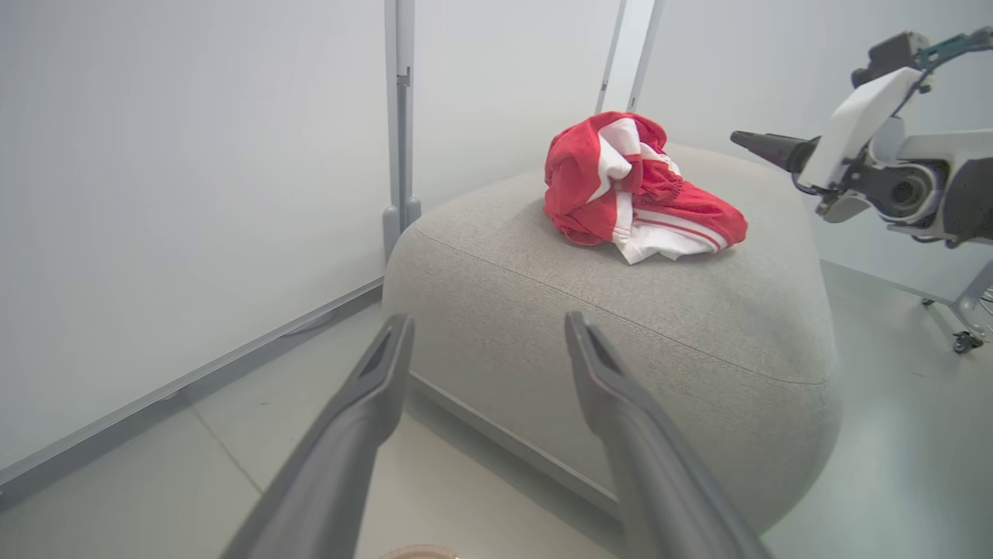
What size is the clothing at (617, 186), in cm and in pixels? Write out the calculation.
True span ≈ 19.1 cm
Endpoints: (565, 130), (680, 254)
Span in the image = sqrt((680 - 565)^2 + (254 - 130)^2) = 169 px
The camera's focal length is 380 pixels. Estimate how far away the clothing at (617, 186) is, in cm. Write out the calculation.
Distance from the camera = focal length * true span / span in the image = 380 * 19.1 / 169 = 42.9 cm
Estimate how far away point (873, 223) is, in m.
1.21
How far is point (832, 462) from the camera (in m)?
0.68
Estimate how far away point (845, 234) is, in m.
1.26
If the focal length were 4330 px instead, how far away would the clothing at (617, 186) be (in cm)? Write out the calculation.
Distance from the camera = focal length * true span / span in the image = 4330 * 19.1 / 169 = 489.4 cm
